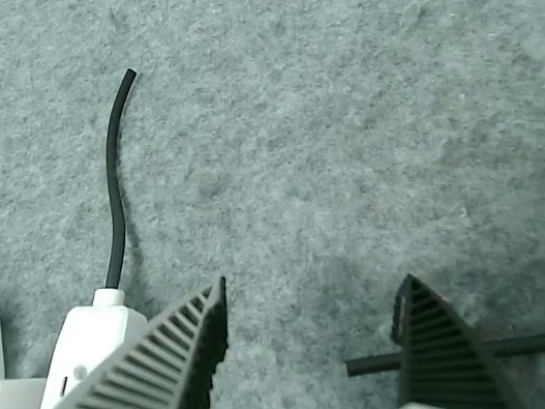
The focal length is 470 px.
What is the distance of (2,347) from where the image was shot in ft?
0.696

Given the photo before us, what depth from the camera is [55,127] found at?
267 mm

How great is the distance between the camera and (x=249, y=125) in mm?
219

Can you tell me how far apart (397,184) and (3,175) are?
0.216 m

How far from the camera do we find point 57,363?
0.174 meters

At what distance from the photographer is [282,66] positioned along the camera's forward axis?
0.228 m

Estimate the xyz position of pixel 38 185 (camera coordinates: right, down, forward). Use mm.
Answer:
(-124, -10, 250)

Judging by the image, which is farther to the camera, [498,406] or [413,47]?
[413,47]

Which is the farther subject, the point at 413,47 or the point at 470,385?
the point at 413,47

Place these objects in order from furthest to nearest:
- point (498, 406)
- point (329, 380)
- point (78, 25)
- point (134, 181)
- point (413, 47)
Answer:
point (78, 25) → point (134, 181) → point (413, 47) → point (329, 380) → point (498, 406)

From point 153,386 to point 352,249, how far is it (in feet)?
0.347

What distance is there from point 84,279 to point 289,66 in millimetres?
138

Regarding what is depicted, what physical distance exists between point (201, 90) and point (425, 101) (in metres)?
0.111

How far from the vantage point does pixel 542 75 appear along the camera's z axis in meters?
0.181

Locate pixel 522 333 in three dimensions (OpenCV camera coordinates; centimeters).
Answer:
(7.8, 4.0, 14.6)

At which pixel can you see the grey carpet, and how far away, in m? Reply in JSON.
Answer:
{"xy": [358, 117], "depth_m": 0.201}

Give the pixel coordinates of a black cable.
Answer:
(544, 341)

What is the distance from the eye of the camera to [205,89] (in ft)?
0.783

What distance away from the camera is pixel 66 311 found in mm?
209
